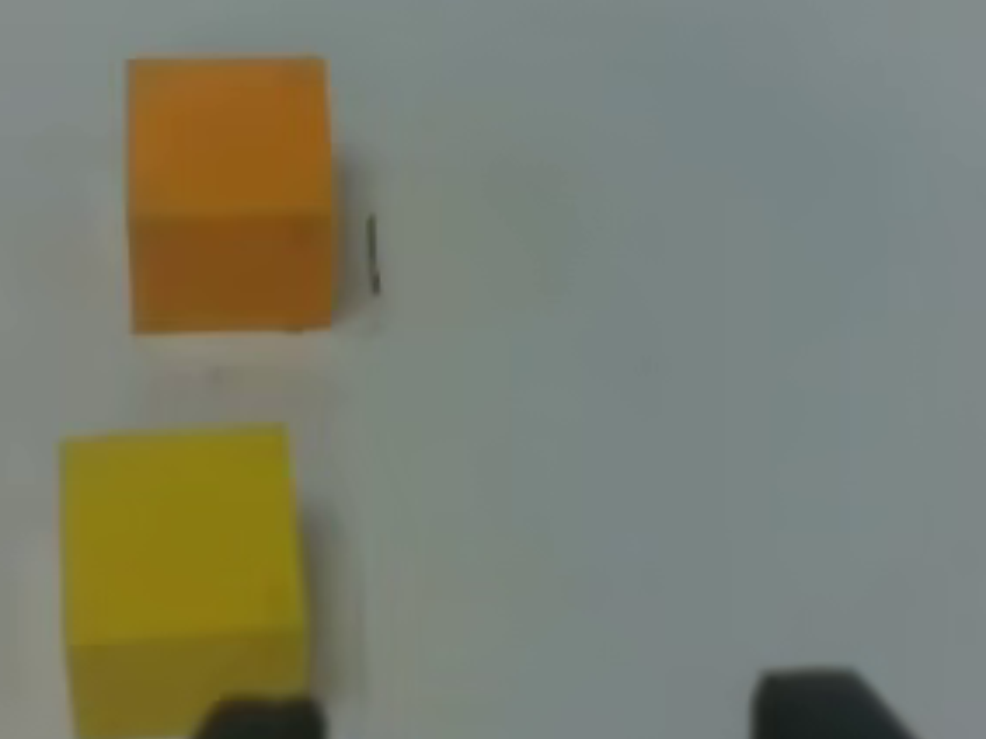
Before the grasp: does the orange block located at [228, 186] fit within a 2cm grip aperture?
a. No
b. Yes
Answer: a.
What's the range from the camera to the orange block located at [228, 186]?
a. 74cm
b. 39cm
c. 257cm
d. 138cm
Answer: b.
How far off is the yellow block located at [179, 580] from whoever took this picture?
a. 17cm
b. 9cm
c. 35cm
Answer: c.
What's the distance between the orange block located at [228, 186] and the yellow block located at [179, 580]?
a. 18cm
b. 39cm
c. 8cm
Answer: c.
